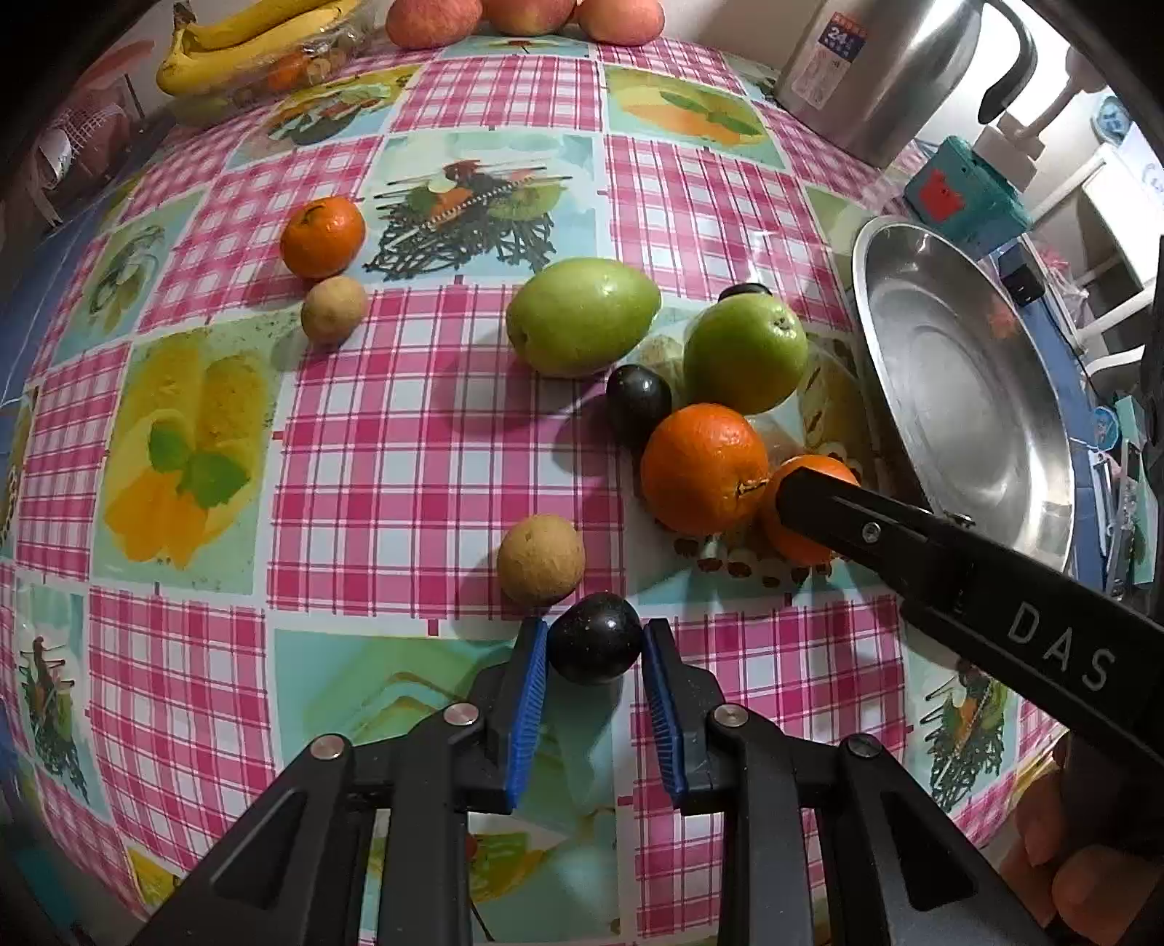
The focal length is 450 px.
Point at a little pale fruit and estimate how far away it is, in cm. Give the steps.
Location: (539, 557)
Endpoints: (540, 514), (540, 605)
Apparent size = 605 - 514 = 91 px
Real size ≈ 2.5 cm
Depth = focal length · real size / apparent size = 450 · 2.5 / 91 = 12.4 cm
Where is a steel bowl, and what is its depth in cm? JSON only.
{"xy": [964, 379], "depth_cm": 19.6}
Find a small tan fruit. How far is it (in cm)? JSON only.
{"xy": [337, 303], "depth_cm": 12.5}
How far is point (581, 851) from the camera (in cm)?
11.7
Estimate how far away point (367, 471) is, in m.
0.14
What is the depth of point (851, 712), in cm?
14.2
